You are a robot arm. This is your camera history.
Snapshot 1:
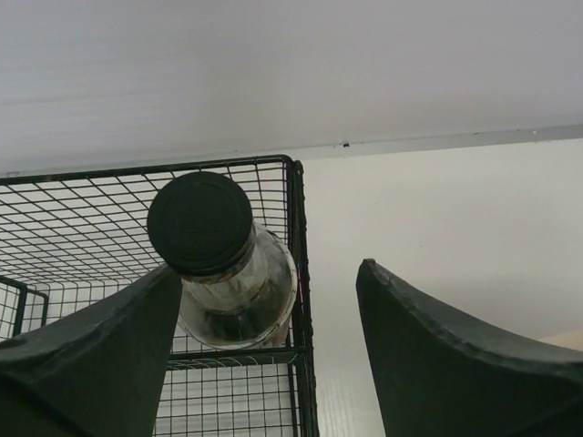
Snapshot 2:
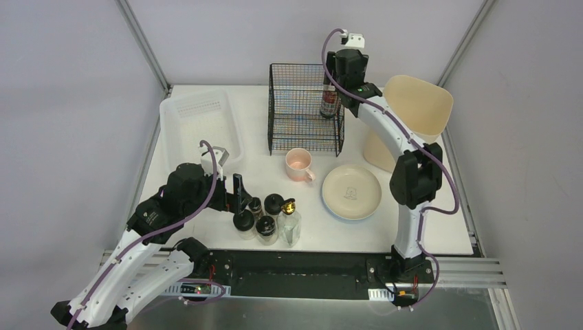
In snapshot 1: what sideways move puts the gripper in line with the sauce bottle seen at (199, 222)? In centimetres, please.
Left 2.1 centimetres.
